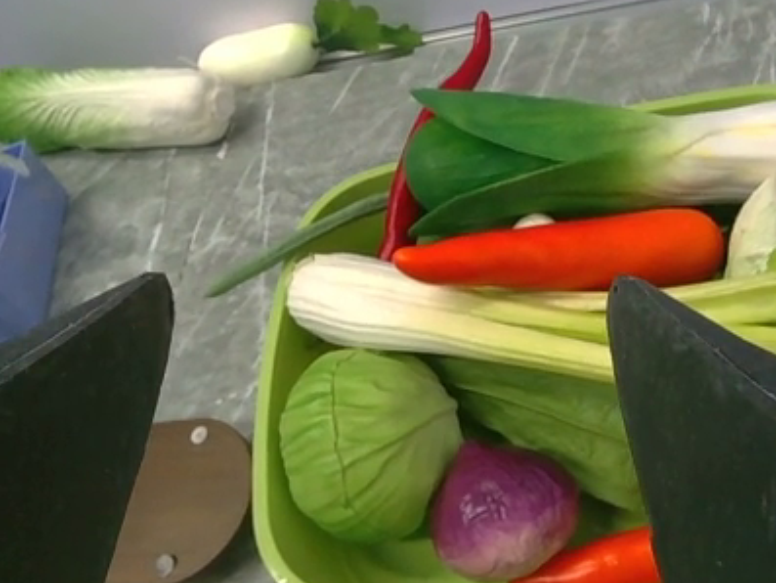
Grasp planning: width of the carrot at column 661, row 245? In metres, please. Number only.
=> 0.034
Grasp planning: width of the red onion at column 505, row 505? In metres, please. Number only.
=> 0.066
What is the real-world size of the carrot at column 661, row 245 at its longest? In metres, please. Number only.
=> 0.170
